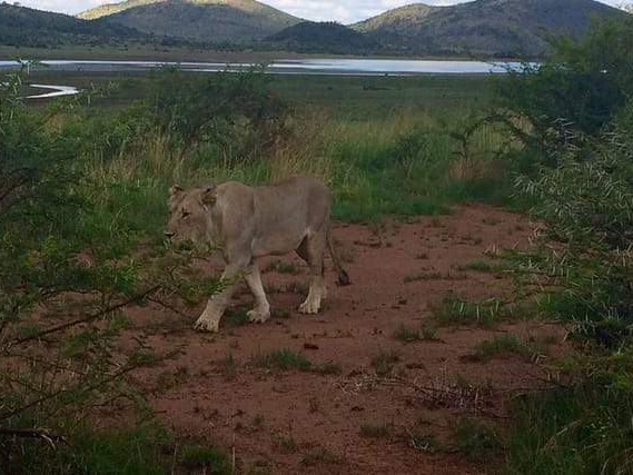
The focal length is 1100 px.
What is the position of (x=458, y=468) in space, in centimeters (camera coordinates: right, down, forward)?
(78, 127, 601)

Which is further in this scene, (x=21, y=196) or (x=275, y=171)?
(x=275, y=171)

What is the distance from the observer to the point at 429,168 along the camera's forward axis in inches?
711

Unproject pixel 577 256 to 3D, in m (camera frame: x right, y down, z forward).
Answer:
(1.47, 0.11, 6.17)

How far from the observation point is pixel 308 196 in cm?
1012

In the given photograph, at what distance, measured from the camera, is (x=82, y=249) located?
619 centimetres

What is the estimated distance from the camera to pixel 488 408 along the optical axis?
6890mm

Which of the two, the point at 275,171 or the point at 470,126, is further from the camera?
the point at 470,126

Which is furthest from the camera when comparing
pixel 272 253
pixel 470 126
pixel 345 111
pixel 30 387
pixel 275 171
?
pixel 345 111

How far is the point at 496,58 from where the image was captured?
25.0 m

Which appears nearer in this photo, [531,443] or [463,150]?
[531,443]

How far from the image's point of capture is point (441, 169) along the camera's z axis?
17958 millimetres

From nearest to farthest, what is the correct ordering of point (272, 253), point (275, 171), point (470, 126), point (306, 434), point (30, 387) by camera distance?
1. point (30, 387)
2. point (306, 434)
3. point (272, 253)
4. point (275, 171)
5. point (470, 126)

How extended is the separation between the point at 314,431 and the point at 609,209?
2.16m

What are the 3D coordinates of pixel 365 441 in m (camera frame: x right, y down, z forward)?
(0.29, 1.20, 6.45)

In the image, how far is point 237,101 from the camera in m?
17.8

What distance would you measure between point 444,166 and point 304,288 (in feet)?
25.3

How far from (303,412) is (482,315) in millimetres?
3016

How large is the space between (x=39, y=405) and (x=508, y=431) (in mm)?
2639

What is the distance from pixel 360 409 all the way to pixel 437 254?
19.8 ft

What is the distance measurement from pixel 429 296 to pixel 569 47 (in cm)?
771

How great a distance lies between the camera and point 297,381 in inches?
301

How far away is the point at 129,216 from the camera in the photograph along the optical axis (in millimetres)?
13151
